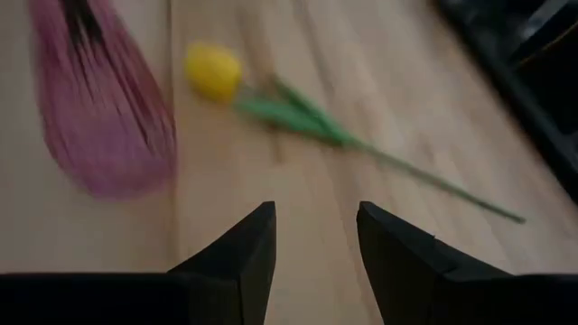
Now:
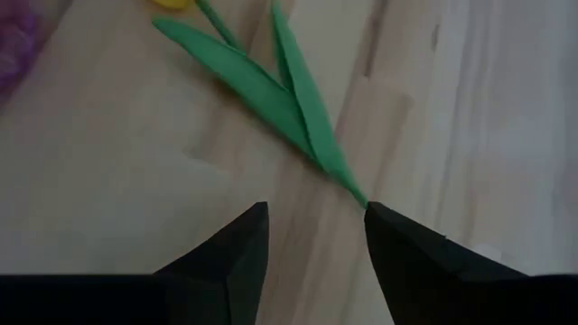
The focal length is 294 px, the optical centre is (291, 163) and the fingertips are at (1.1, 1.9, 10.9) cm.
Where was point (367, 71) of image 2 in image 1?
[330, 88]
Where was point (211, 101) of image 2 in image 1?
[267, 134]
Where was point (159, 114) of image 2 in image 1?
[246, 150]
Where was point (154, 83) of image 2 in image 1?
[233, 136]
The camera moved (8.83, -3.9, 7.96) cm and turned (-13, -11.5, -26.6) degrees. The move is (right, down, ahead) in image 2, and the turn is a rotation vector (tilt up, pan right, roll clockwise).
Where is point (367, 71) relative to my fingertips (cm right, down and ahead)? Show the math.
Same point in image 1: (330, 88)
Lens distortion: small
Without the rotation = (330, 88) rotated by (13, 11.5, 26.6) degrees = (448, 51)
Shift in x = 448 - 367 = 81 px
Pixels from centre = 448 - 291 = 157 px
Depth = (focal length * move right - pixels from centre * move ahead) / shift = (294 * 8.83 - 157 * 7.96) / 81 = (2596.02 - 1249.72) / 81 = 1346.3 / 81 = 16.6 cm
Right of the camera = (x - centre x) * depth / focal length = (367 - 291) * 16.6 / 294 = 4.3 cm
Down from the camera = (y - centre y) * depth / focal length = (71 - 163) * 16.6 / 294 = -5.2 cm
Offset = (right, down, depth) - fingertips = (4.3, -5.2, 16.6) - (1.1, 1.9, 10.9) = (3.2, -7.1, 5.7) cm
Would closing now pinch that exact spot? no
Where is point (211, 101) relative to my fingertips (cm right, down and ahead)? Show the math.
Same point in image 1: (267, 134)
Lens distortion: small
Without the rotation = (267, 134) rotated by (13, 11.5, 26.6) degrees = (357, 71)
Shift in x = 357 - 211 = 146 px
Pixels from centre = 357 - 291 = 66 px
Depth = (focal length * move right - pixels from centre * move ahead) / shift = (294 * 8.83 - 66 * 7.96) / 146 = (2596.02 - 525.36) / 146 = 2070.66 / 146 = 14.2 cm
Right of the camera = (x - centre x) * depth / focal length = (211 - 291) * 14.2 / 294 = -3.9 cm
Down from the camera = (y - centre y) * depth / focal length = (101 - 163) * 14.2 / 294 = -3.0 cm
Offset = (right, down, depth) - fingertips = (-3.9, -3.0, 14.2) - (1.1, 1.9, 10.9) = (-5.0, -4.9, 3.3) cm
Would closing now pinch that exact spot? no
